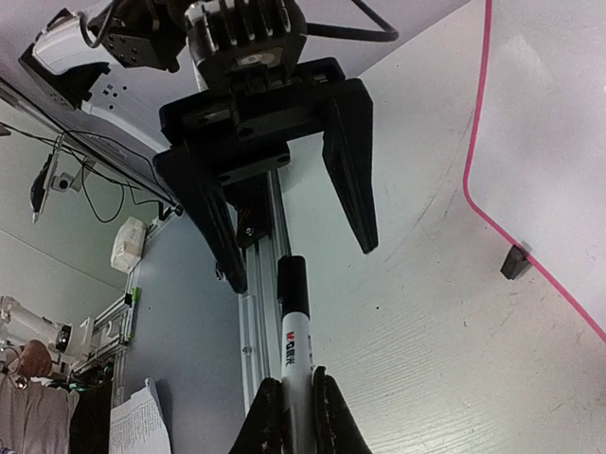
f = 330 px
distant one of the surface at (522, 267), the surface at (358, 371) ... The surface at (358, 371)
distance camera to the surface at (402, 65) ... 520 mm
the surface at (526, 88) distance from viewpoint ... 188 mm
depth at the surface at (509, 107) ... 211 mm
the surface at (197, 231) distance from the surface at (522, 267) ... 623 mm
est. distance the surface at (526, 88) to the surface at (341, 287) ... 297 mm
true distance the surface at (402, 65) to the surface at (358, 371) ... 504 mm
lens-to-surface at (341, 287) distance ... 394 mm
